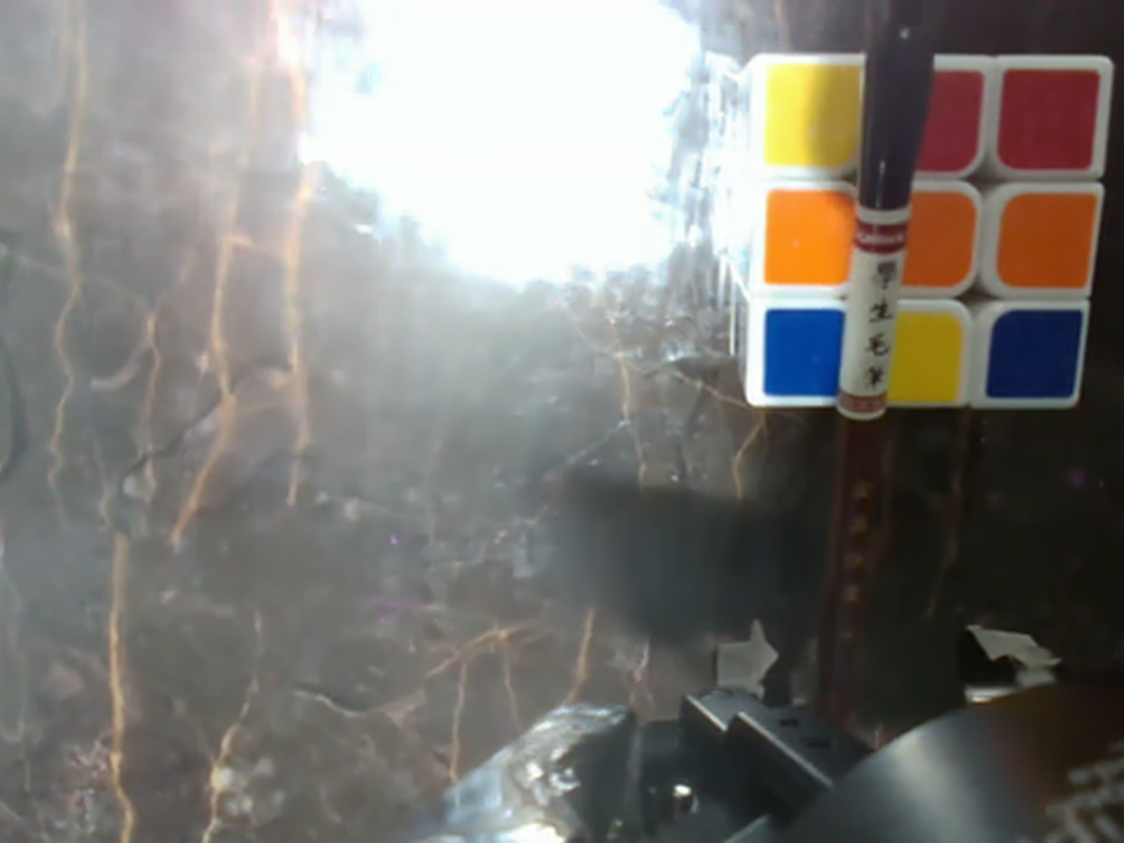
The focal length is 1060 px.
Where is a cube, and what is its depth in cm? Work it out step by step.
Position in the image: (1029, 331)
Opposite edges: (975, 353), (1083, 356)
Size in the image = √((1083 − 975)² + (356 − 353)²) = 108 px
Physical size ≈ 1.7 cm
Depth = focal length × physical size ÷ size in the image = 1060 × 1.7 ÷ 108 = 16.7 cm
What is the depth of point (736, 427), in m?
0.232
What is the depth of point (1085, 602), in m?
0.246
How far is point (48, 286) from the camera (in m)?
0.221
